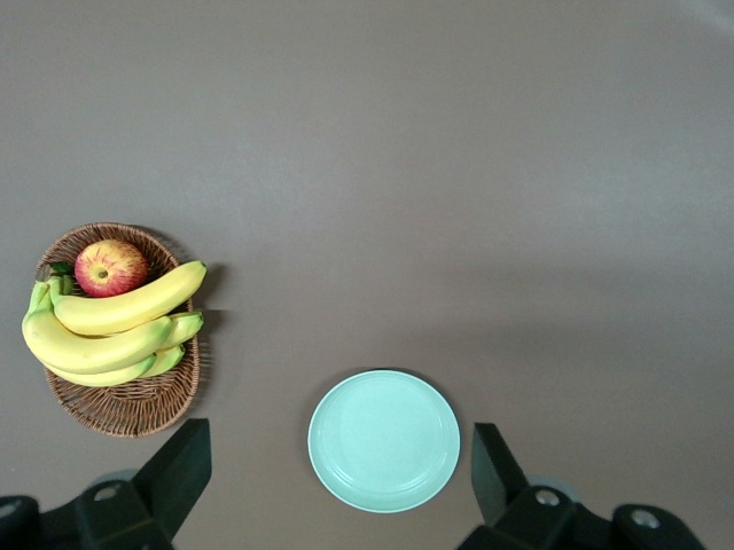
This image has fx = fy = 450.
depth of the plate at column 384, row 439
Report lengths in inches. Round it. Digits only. 24
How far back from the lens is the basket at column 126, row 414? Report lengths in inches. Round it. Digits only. 23
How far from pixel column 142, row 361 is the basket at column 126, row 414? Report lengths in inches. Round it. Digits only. 5
